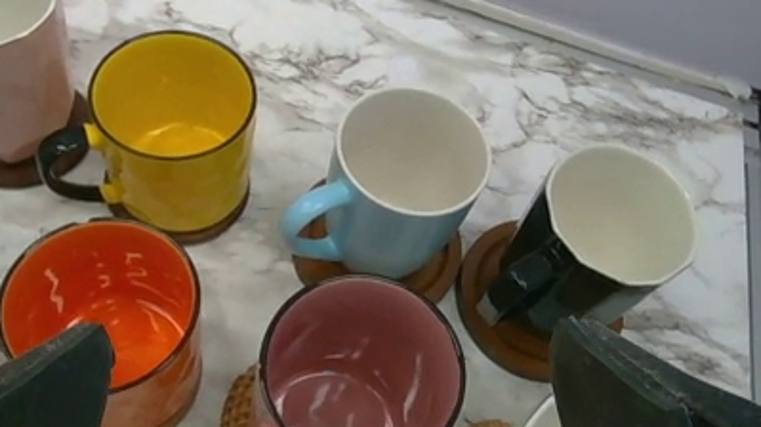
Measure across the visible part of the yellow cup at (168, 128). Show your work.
Actual size ≈ 8.9 cm
Edges: (88, 99), (249, 158)
Size in the image = √((249 − 88)² + (158 − 99)²) = 171 px
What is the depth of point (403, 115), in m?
0.419
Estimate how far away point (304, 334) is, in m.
0.362
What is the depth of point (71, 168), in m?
0.403
